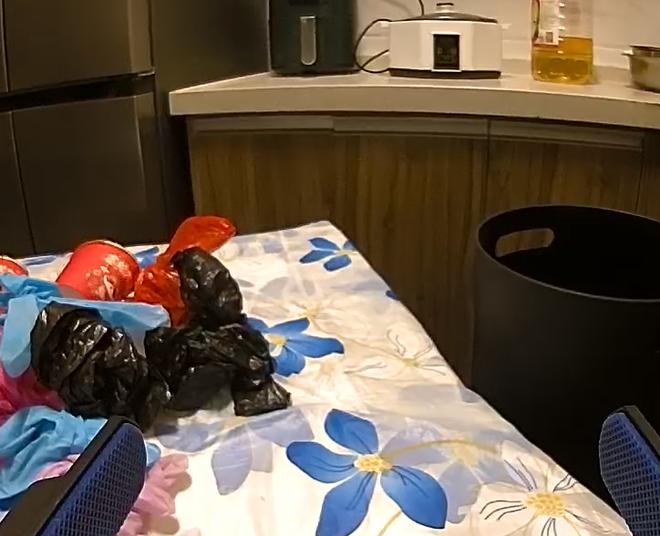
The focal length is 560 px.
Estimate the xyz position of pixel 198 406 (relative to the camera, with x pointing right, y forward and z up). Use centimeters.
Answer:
(-9.1, 36.6, -9.4)

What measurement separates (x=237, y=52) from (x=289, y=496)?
127.8 centimetres

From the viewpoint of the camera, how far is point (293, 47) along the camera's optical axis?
49.50 inches

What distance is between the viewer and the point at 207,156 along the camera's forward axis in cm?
112.8

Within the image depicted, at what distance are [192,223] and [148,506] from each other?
23.8 centimetres

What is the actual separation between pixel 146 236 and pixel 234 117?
0.300 metres

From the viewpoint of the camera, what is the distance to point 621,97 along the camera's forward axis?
3.018 ft

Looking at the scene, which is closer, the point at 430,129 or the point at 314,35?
the point at 430,129

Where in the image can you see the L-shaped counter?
(562, 97)

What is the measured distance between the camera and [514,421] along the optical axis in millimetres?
434

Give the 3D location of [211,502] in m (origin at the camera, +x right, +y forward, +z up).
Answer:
(-0.070, 0.299, -0.136)

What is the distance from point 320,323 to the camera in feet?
1.634

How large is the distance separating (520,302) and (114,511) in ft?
1.146

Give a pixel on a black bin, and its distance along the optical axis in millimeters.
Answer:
[594,306], 350 millimeters

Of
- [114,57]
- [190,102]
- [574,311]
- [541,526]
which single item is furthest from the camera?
[190,102]

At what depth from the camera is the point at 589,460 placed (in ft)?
1.330

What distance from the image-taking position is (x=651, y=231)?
49.4 cm

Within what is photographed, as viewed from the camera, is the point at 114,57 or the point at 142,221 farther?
the point at 142,221

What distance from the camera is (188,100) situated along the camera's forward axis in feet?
3.517
